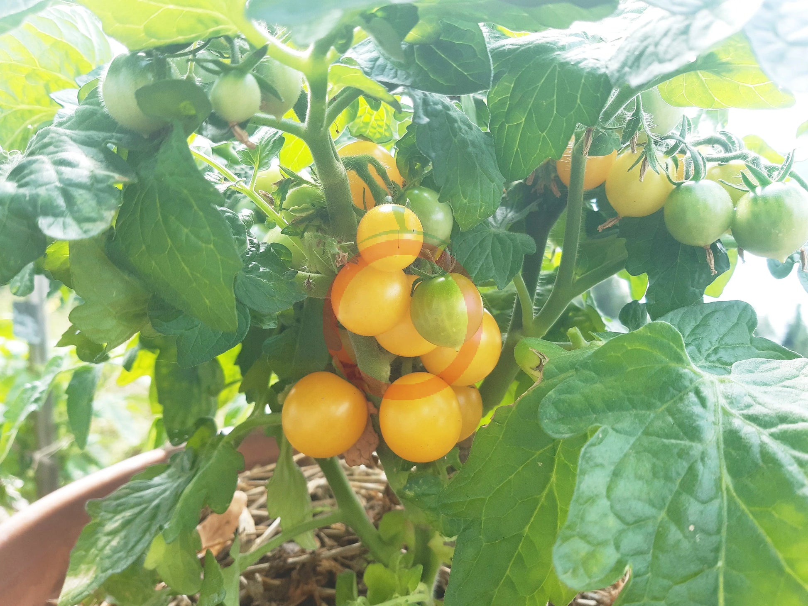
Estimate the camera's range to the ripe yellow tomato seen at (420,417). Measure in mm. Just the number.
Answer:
260
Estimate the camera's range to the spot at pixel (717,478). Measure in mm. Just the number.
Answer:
202
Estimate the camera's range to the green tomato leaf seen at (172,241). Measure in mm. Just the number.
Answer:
213
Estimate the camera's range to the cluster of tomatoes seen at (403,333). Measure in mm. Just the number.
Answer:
257
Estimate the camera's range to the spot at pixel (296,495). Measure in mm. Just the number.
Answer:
359
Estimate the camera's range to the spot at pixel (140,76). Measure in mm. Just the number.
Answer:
216
